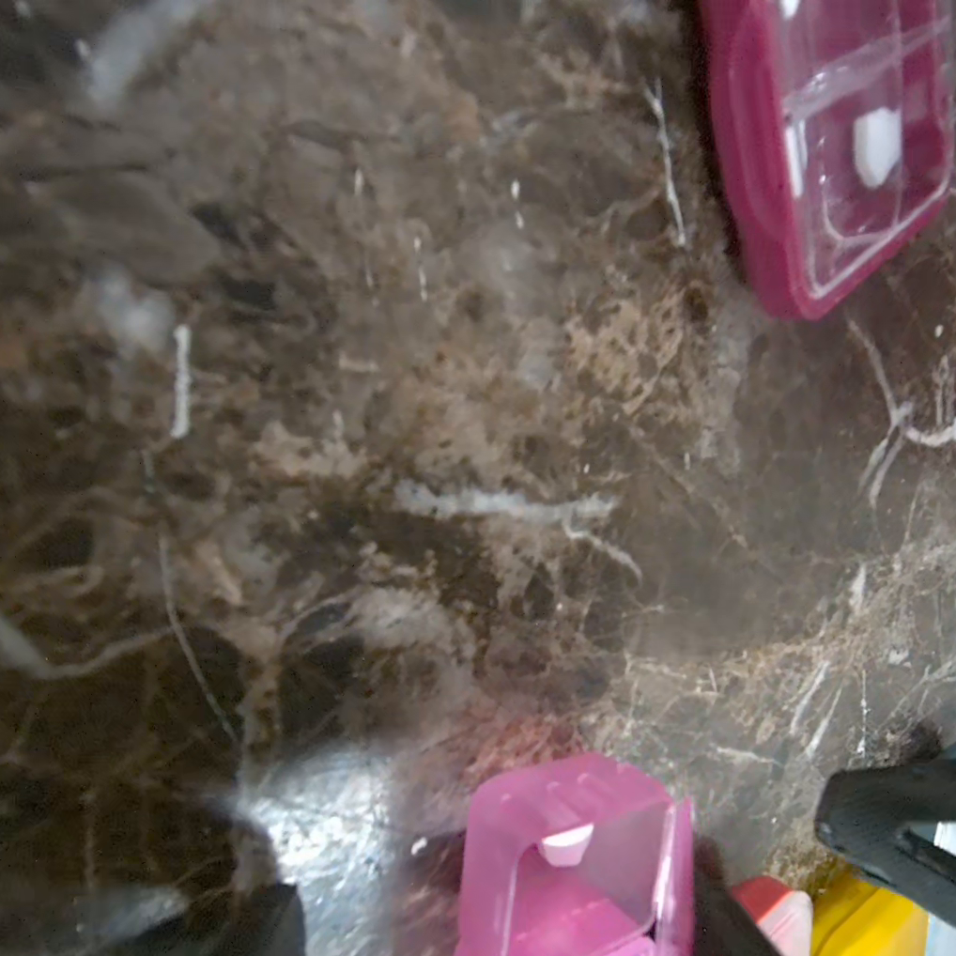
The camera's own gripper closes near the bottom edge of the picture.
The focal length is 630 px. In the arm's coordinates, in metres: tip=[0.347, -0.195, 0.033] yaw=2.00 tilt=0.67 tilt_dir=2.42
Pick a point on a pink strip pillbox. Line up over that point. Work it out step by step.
Pink strip pillbox: pixel (563, 936)
Spot straight below the gripper: (464, 893)
Error right in the image ≈ 0.016 m
Error up in the image ≈ -0.011 m
Image right, in the arm's axes = (cos(yaw), sin(yaw)) = (cos(2.00), sin(2.00)) = (-0.416, 0.909)
Image up, in the arm's axes = (-sin(yaw), cos(yaw)) = (-0.909, -0.416)
Move = error right × image right + error up × image up = 0.016 × (-0.416, 0.909) + (-0.011) × (-0.909, -0.416) = (0.003, 0.019) m
Target = tip + move = (0.347, -0.195) + (0.003, 0.019) = (0.350, -0.176) m
Length of the move = √(0.003² + 0.019²) = 0.019 m
Lined up already (within 0.02 m)? 0.019 < 0.02, so yes
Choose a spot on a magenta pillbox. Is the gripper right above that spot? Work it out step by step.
Magenta pillbox: pixel (840, 147)
Spot straight below the gripper: (464, 893)
Error right in the image ≈ 0.097 m
Error up in the image ≈ 0.121 m
Image right, in the arm's axes = (cos(yaw), sin(yaw)) = (cos(2.00), sin(2.00)) = (-0.416, 0.909)
Image up, in the arm's axes = (-sin(yaw), cos(yaw)) = (-0.909, -0.416)
Move = error right × image right + error up × image up = 0.097 × (-0.416, 0.909) + 0.121 × (-0.909, -0.416) = (-0.150, 0.038) m
Target = tip + move = (0.347, -0.195) + (-0.150, 0.038) = (0.197, -0.157) m
Length of the move = √((-0.150)² + 0.038²) = 0.155 m
Lined up (within 0.02 m)? 0.155 ≥ 0.02, so no
